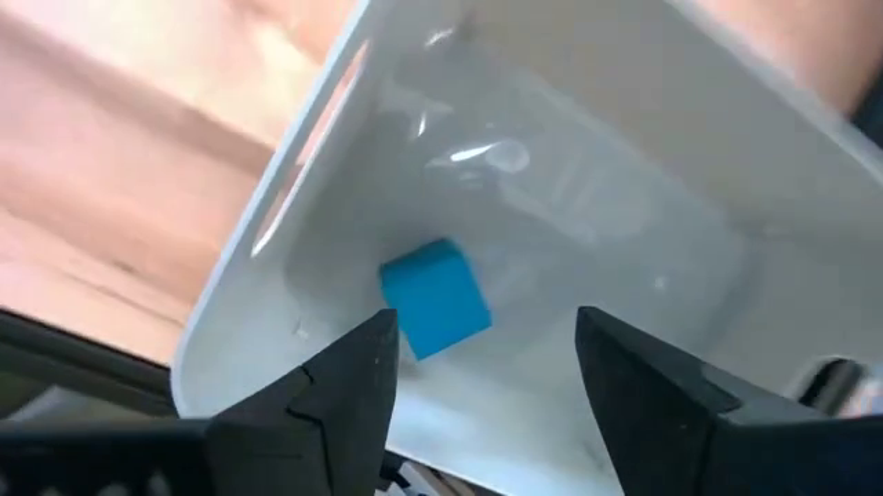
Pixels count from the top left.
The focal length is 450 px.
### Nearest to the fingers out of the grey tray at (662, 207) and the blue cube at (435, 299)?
The blue cube

